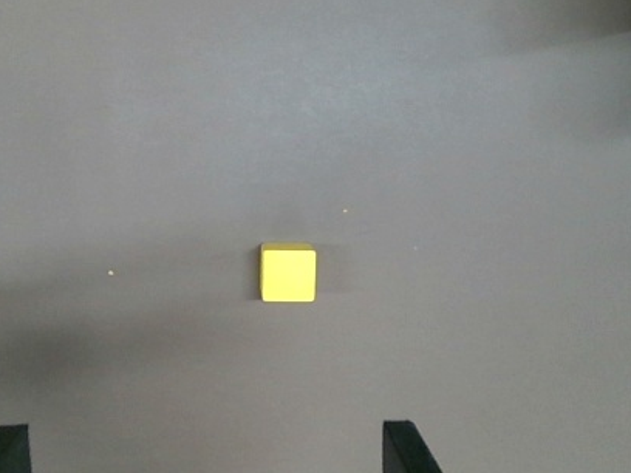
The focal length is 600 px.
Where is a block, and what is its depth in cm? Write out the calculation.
Position in the image: (288, 274)
Edges: (287, 243), (287, 302)
Size in the image = 302 - 243 = 59 px
Physical size ≈ 5.7 cm
Depth = focal length * physical size / size in the image = 600 * 5.7 / 59 = 58.0 cm
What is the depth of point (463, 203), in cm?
60.3
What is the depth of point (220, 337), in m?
0.62
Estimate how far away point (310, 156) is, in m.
0.60
